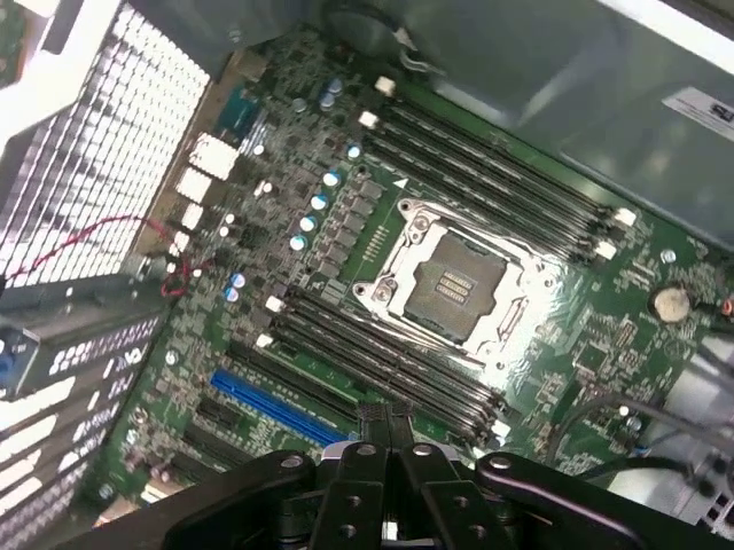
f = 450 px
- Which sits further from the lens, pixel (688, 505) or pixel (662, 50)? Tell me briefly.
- Farther: pixel (688, 505)
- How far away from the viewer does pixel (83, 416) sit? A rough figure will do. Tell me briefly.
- About 24 cm from the camera.
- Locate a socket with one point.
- (459, 281)
